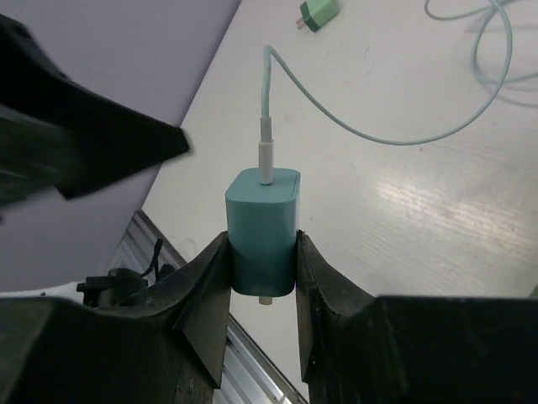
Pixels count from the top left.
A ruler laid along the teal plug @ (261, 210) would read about 4 cm.
